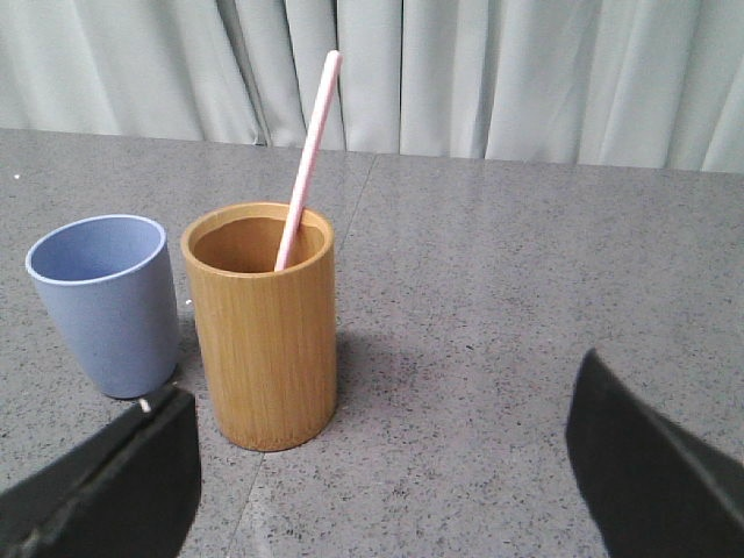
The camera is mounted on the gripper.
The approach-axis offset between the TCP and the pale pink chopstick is 24 cm.
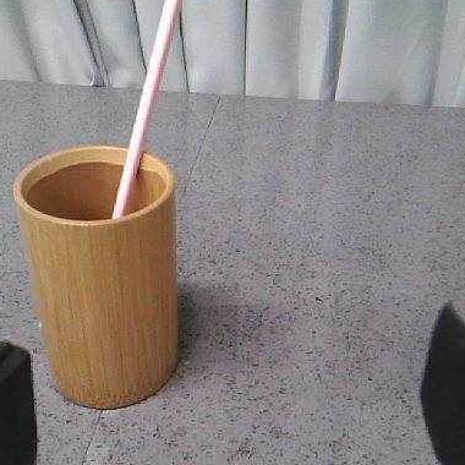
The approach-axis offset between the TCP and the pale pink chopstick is 24 cm.
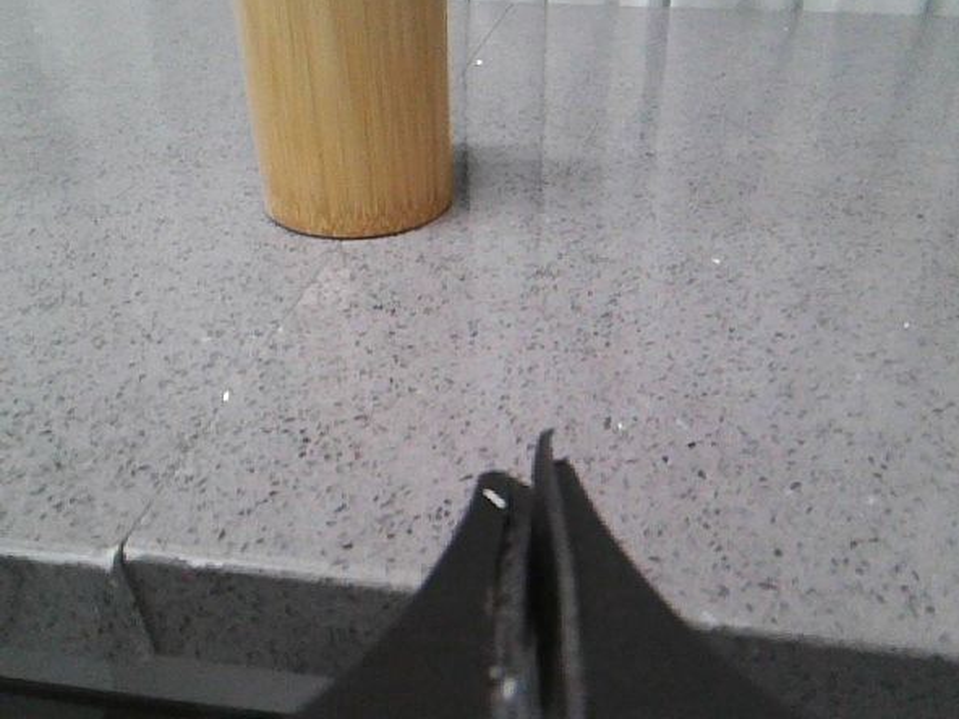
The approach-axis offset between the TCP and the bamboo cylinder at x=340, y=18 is 20 cm.
